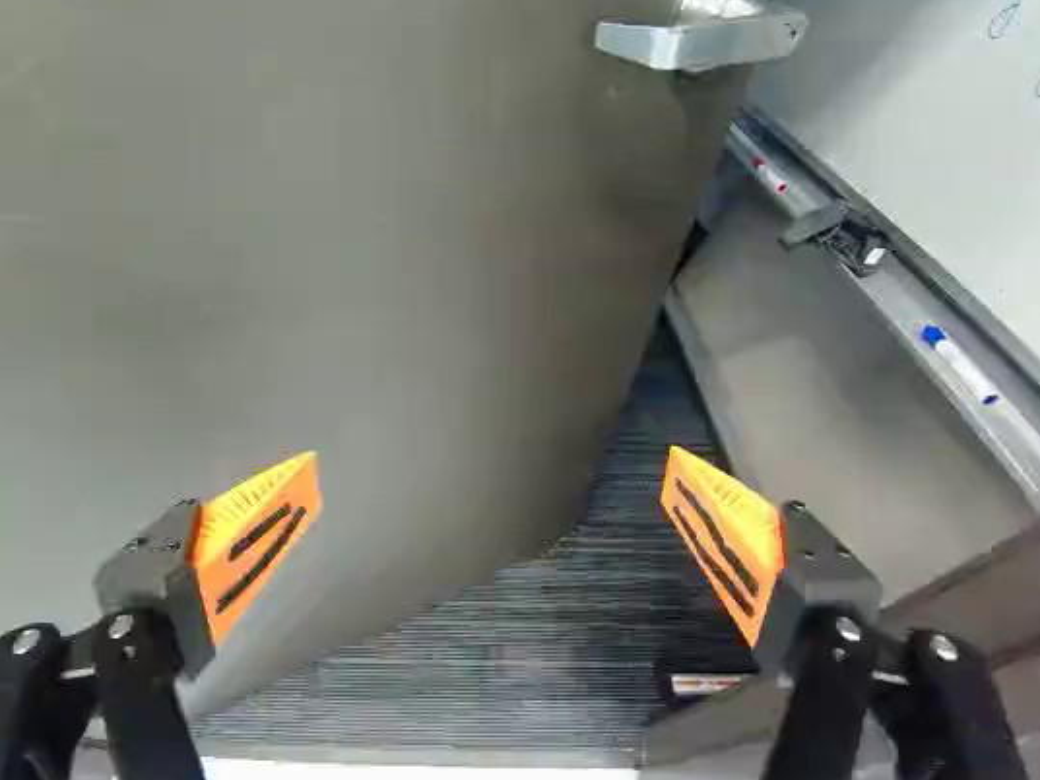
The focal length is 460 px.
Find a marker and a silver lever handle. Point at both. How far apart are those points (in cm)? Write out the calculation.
Marker: at (975, 379), depth ≈ 52.9 cm
Silver lever handle: at (732, 24), depth ≈ 29.6 cm
Offset across the image ≈ 48.1 cm
Depth offset = 52.9 - 29.6 = 23.3 cm
Distance = √(offset across the image² + depth offset²) = √(48.1² + 23.3²) = 53.4 cm
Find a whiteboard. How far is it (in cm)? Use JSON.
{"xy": [932, 84], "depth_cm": 61.1}
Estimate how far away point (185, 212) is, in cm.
27.4
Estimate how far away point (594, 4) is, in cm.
30.5
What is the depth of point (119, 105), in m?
0.228
